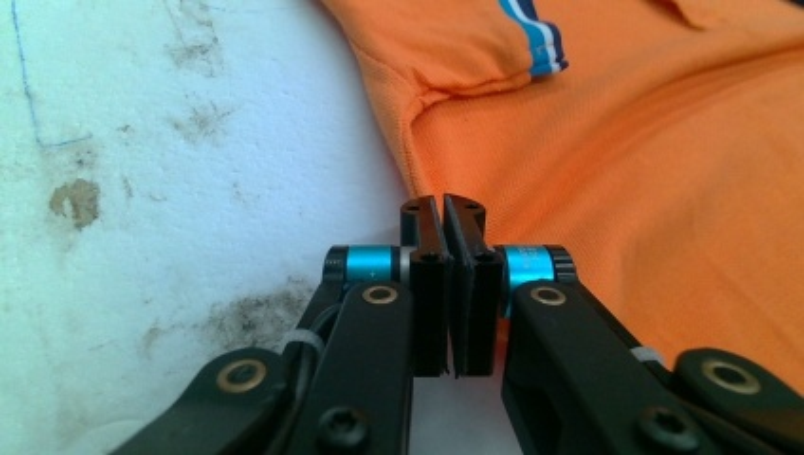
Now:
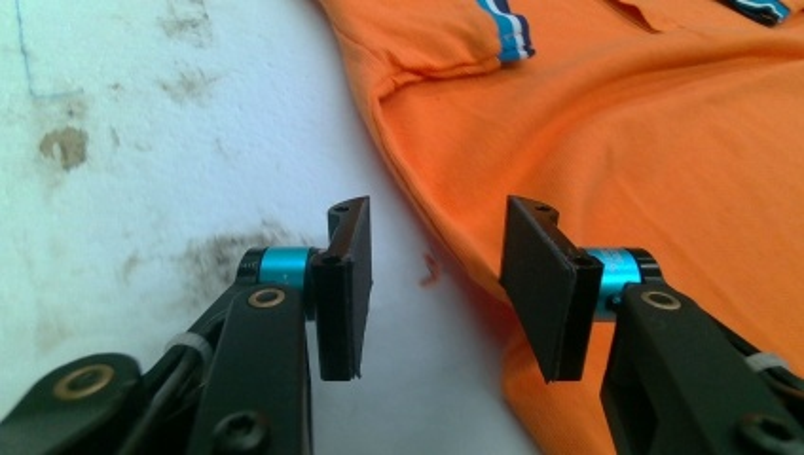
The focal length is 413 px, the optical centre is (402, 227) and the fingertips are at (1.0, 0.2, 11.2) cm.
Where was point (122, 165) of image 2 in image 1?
[136, 220]
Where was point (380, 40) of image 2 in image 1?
[404, 57]
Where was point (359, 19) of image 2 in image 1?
[379, 34]
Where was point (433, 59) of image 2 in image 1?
[461, 76]
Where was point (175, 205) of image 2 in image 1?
[194, 263]
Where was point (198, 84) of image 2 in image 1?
[211, 120]
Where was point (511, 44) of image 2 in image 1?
[542, 57]
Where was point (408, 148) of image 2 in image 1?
[436, 178]
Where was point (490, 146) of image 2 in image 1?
[524, 176]
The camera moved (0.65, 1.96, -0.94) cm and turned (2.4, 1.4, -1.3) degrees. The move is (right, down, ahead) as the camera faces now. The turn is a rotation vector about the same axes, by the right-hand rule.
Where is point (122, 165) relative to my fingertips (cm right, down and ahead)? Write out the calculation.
Same point in image 1: (136, 220)
Lens distortion: small
Corrected for the turn = (136, 220) rotated by (-2.4, -1.4, 1.3) degrees = (122, 231)
Parallax in y = 231 − 165 = 66 px
Pixels from centre = 231 − 227 = 4 px
Depth = (focal length × move down − pixels from centre × move ahead) / parallax = (413 × 1.96 − 4 × (-0.94)) / 66 = (809.48 − (-3.76)) / 66 = 813.24 / 66 = 12.3 cm
Right of the camera = (x − centre x) × depth / focal length = (122 − 402) × 12.3 / 413 = -8.3 cm
Down from the camera = (y − centre y) × depth / focal length = (165 − 227) × 12.3 / 413 = -1.8 cm
Offset = (right, down, depth) − fingertips = (-8.3, -1.8, 12.3) − (1.0, 0.2, 11.2) = (-9.3, -2.0, 1.1) cm
If I closed now, would that point be between the fingertips? no
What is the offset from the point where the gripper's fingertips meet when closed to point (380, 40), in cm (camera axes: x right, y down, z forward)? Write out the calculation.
Same point in image 1: (404, 57)
Lens distortion: small
Corrected for the turn = (404, 57) rotated by (-2.4, -1.4, 1.3) degrees = (398, 77)
Parallax in y = 77 − 40 = 37 px
Pixels from centre = 77 − 227 = -150 px
Depth = (focal length × move down − pixels from centre × move ahead) / parallax = (413 × 1.96 − (-150) × (-0.94)) / 37 = (809.48 − 141) / 37 = 668.48 / 37 = 18.1 cm
Right of the camera = (x − centre x) × depth / focal length = (380 − 402) × 18.1 / 413 = -1.0 cm
Down from the camera = (y − centre y) × depth / focal length = (40 − 227) × 18.1 / 413 = -8.2 cm
Offset = (right, down, depth) − fingertips = (-1.0, -8.2, 18.1) − (1.0, 0.2, 11.2) = (-2.0, -8.4, 6.9) cm
If I closed now, would that point be between the fingertips? no
